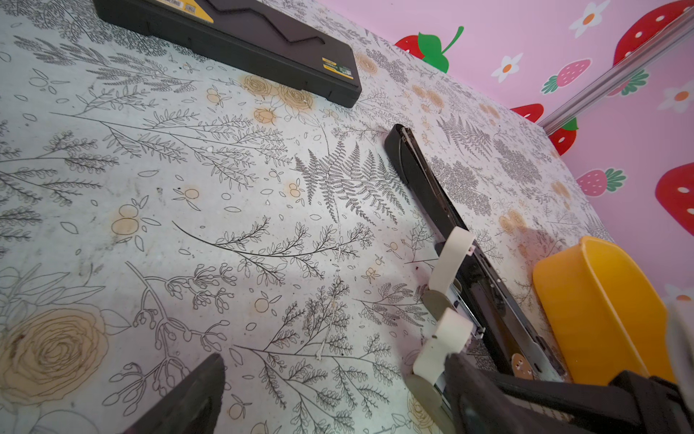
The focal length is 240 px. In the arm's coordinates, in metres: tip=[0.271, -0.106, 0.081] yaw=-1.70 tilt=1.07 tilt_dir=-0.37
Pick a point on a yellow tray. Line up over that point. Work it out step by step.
Yellow tray: at (603, 306)
Where the gripper would land: (286, 376)
Offset right in the picture ≈ 0.303 m
Offset up in the picture ≈ 0.057 m
Picture right, in the arm's axes = (cos(yaw), sin(yaw)) = (cos(-1.70), sin(-1.70)) = (-0.129, -0.992)
Picture up, in the arm's axes = (-sin(yaw), cos(yaw)) = (0.992, -0.129)
Move = offset right × picture right + offset up × picture up = 0.303 × (-0.129, -0.992) + 0.057 × (0.992, -0.129) = (0.017, -0.308) m
Target = tip + move = (0.271, -0.106) + (0.017, -0.308) = (0.288, -0.414) m
Distance to move = √(0.017² + (-0.308)²) = 0.308 m
Lined up before moving (within 0.02 m)? 0.308 ≥ 0.02, so no
